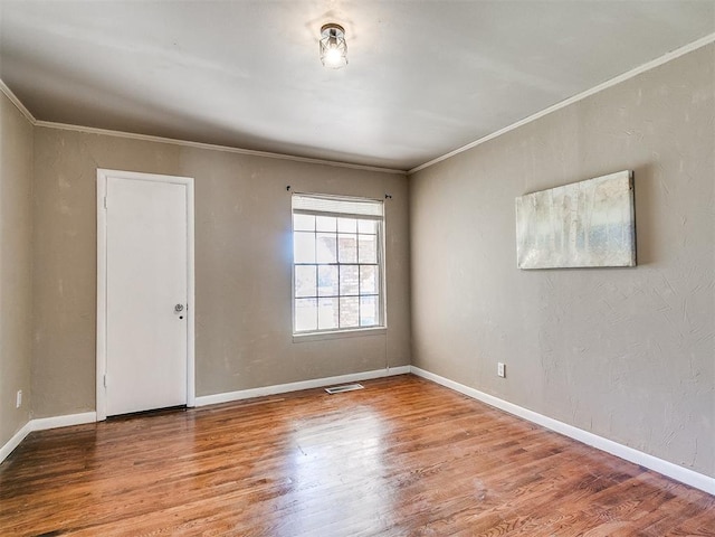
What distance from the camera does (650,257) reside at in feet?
8.03

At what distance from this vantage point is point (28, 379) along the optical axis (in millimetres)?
3125

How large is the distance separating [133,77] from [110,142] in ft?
4.04

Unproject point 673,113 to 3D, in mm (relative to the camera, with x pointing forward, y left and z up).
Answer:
(2352, -1947, 954)

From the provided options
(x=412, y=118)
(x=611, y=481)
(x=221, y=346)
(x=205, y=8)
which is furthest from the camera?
(x=221, y=346)

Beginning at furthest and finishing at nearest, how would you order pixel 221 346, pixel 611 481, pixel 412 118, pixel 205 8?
pixel 221 346 > pixel 412 118 > pixel 611 481 > pixel 205 8

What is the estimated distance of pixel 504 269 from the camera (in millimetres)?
3555

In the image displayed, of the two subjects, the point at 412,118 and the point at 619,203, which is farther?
the point at 412,118

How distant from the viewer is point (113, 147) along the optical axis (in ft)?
11.4

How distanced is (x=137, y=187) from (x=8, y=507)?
255 centimetres

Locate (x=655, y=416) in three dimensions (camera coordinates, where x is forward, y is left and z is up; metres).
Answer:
(2.44, -1.90, -0.95)

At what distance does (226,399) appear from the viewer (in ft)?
12.7

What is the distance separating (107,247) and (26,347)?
0.99 m

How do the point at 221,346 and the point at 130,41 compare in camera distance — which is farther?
the point at 221,346

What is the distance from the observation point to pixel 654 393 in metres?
2.44

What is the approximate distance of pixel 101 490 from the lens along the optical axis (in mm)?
2277

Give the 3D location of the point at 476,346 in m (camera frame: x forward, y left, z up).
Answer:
(3.89, -1.21, -0.79)

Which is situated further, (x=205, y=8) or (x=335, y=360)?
(x=335, y=360)

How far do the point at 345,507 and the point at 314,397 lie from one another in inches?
75.3

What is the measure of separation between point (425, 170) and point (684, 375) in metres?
3.20

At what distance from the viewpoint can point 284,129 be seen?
3.46 m

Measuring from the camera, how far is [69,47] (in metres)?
2.18

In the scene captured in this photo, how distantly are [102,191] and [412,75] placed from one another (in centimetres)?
287
